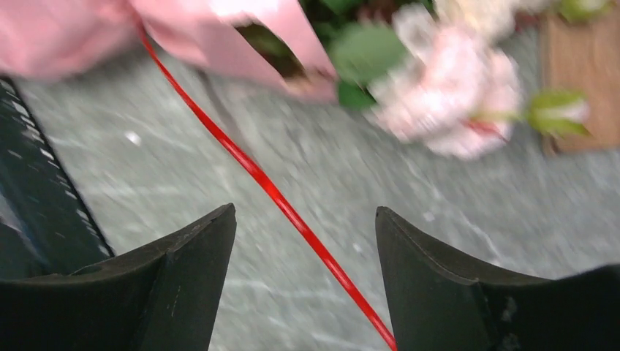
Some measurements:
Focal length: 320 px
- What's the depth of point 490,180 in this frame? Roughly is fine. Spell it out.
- Ten inches.
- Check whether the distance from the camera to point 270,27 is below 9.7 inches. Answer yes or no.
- Yes.
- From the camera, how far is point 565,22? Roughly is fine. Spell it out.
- Nine inches.
